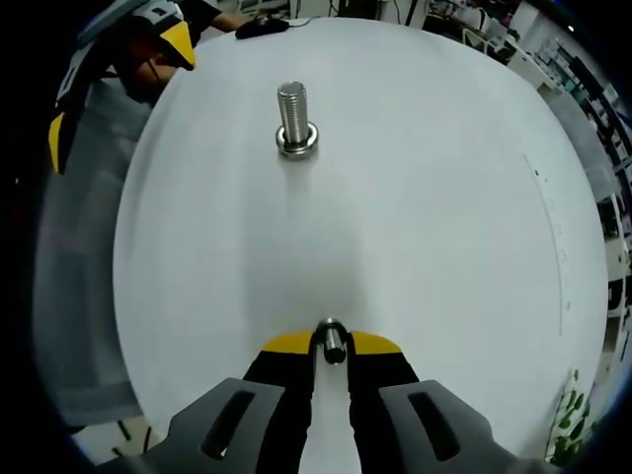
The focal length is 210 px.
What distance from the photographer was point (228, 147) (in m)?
0.172

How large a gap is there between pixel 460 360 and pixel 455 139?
0.226 meters

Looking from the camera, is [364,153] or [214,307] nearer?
[214,307]

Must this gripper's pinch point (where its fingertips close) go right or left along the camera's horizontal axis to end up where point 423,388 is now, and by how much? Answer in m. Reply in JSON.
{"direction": "right", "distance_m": 0.029}

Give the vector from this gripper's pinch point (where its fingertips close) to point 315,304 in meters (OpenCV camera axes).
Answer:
(-0.010, -0.018, 0.017)

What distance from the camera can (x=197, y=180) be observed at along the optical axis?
16.4cm

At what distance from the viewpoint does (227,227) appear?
0.506 feet

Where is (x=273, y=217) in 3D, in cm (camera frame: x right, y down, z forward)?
(-3.9, -1.8, 15.6)

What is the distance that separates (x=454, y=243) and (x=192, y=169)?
0.824 feet

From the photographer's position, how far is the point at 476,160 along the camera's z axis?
0.580ft

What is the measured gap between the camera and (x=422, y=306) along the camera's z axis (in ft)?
0.468

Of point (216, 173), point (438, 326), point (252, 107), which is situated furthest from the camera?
point (252, 107)

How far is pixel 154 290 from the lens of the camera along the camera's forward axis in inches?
5.52

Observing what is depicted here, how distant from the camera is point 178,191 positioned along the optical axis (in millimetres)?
162

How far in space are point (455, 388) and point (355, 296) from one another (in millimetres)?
134

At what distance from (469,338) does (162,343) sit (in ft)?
0.889

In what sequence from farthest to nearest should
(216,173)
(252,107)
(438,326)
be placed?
1. (252,107)
2. (216,173)
3. (438,326)

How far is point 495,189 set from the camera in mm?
169

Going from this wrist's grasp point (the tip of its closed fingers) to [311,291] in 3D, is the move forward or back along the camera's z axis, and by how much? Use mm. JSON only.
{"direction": "forward", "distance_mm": 19}

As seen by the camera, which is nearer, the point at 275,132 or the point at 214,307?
the point at 214,307

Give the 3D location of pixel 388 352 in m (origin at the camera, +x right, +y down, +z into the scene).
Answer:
(0.028, 0.048, 0.080)

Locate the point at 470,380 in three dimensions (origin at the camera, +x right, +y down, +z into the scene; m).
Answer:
(0.136, 0.129, 0.126)

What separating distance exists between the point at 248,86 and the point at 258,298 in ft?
0.803

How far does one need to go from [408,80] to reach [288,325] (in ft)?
1.043

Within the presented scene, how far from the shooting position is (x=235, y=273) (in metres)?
0.146

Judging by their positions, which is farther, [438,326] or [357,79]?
[357,79]

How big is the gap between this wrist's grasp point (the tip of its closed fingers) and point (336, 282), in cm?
3.9
